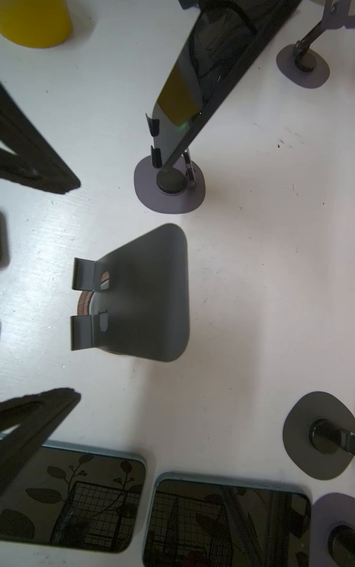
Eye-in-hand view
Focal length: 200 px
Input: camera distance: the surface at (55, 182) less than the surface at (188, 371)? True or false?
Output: true
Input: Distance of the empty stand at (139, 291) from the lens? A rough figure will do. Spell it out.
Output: eleven centimetres
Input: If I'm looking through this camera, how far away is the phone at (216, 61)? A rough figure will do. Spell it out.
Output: twelve centimetres
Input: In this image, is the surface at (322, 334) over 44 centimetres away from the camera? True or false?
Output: false
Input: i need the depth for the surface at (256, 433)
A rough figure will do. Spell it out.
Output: twenty-one centimetres
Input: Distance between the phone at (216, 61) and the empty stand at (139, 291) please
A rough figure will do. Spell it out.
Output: fifteen centimetres
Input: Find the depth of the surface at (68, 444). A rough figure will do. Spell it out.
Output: eighteen centimetres
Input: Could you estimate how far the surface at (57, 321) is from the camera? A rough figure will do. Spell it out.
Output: twenty centimetres
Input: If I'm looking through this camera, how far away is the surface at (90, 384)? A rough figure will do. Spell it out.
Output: twenty centimetres
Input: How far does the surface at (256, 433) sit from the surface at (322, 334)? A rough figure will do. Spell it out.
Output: thirteen centimetres
